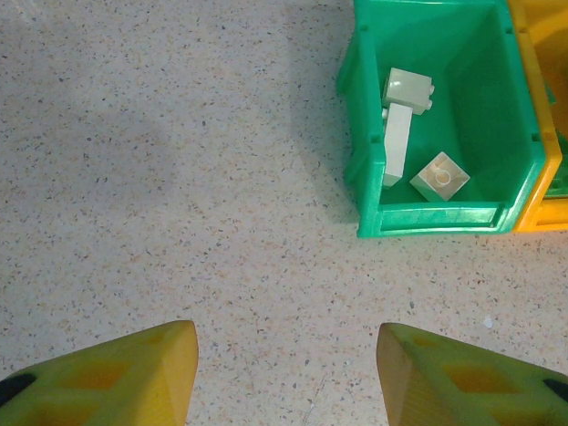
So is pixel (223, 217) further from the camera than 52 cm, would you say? No
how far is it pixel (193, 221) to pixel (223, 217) 2.5 cm
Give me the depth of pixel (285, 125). 32.0 cm
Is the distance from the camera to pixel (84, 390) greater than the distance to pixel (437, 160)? No
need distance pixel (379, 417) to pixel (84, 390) 25.9 cm
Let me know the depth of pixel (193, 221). 29.1 cm
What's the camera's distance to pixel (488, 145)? 28.6 cm
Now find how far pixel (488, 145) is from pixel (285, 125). 16.9 cm
